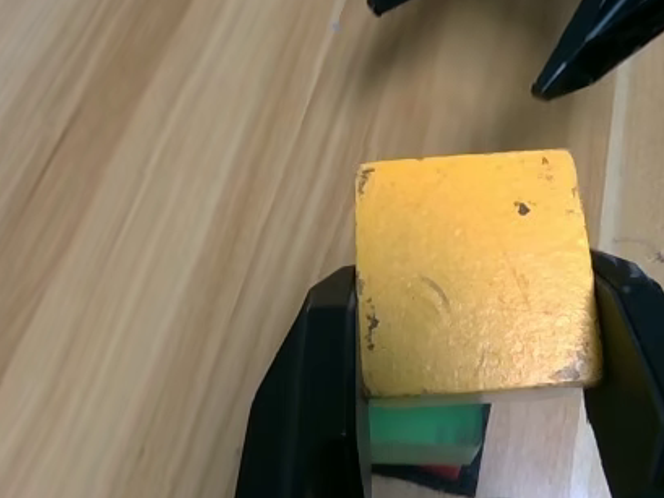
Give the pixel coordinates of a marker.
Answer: There isn't a marker in this view.
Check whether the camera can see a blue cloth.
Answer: No.
